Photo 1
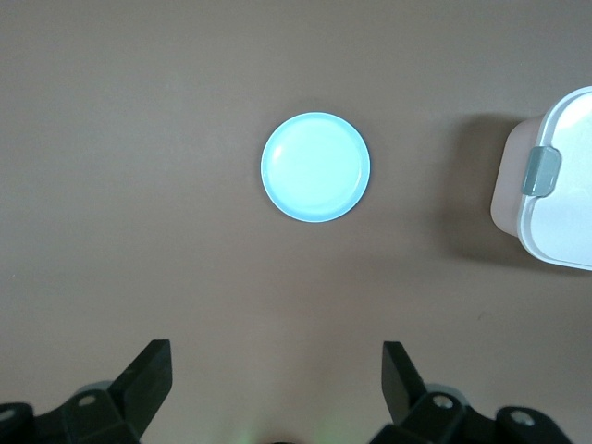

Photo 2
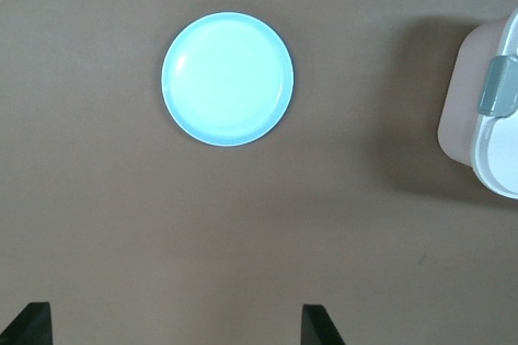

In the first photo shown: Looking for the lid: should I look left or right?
Right
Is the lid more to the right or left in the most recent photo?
Right
